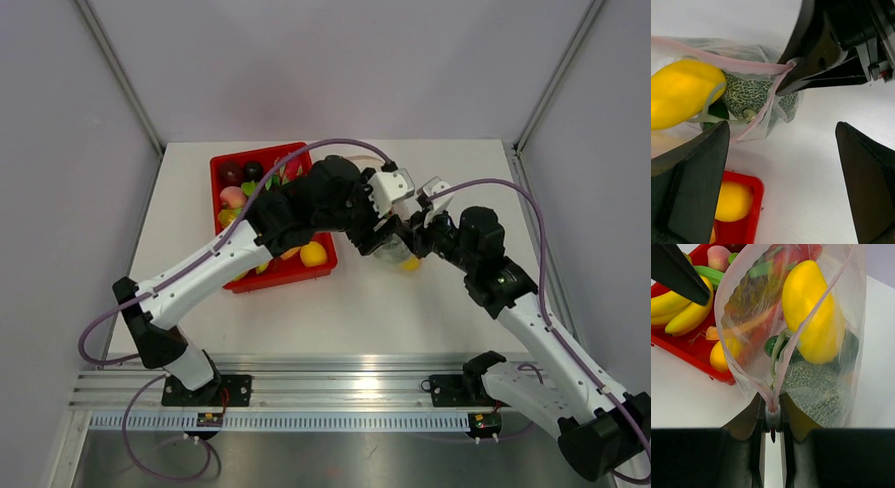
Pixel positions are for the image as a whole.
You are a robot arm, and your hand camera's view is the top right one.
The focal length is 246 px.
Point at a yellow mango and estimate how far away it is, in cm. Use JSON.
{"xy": [667, 93], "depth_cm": 24.5}
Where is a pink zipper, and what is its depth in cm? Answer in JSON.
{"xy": [749, 65], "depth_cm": 19.4}
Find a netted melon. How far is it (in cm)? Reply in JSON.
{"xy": [752, 96], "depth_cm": 29.9}
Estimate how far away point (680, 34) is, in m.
0.54
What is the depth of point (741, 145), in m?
0.47
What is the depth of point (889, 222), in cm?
7.6
